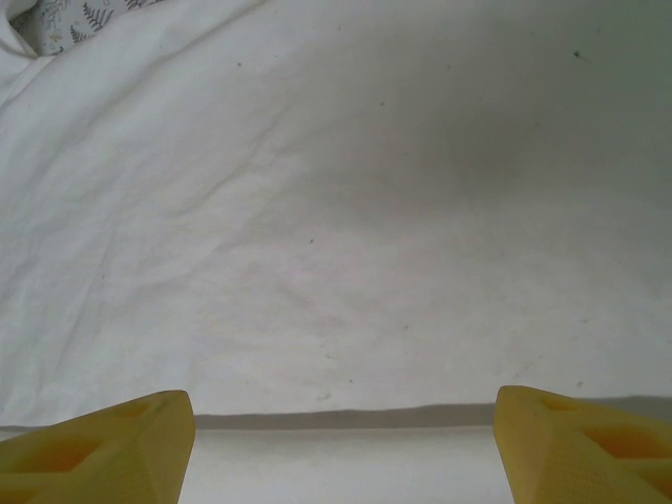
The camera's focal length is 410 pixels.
Q1. Is the white cloth @ (288,205) left or right of the gripper, and by how much?
Options: 2.8 cm to the left | 2.8 cm to the right
A1. 2.8 cm to the left

Q2. Tell me whether the jaws would still fall short of the white cloth @ (288,205) once pushed 7 cm along their axis.
Options: No | Yes
A2. Yes

